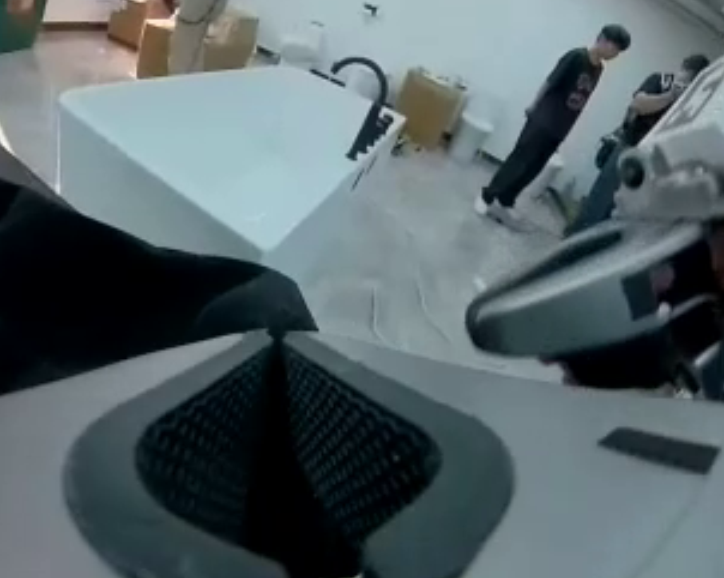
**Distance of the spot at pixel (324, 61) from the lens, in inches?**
About 155 inches.

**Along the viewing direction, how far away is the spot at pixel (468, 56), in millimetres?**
About 3568 millimetres.

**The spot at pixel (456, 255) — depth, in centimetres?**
About 221 centimetres.

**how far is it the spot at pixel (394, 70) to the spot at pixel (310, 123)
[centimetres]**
About 300 centimetres.

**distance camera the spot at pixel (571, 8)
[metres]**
About 3.00 metres.

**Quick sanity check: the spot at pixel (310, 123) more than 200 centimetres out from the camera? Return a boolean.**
False

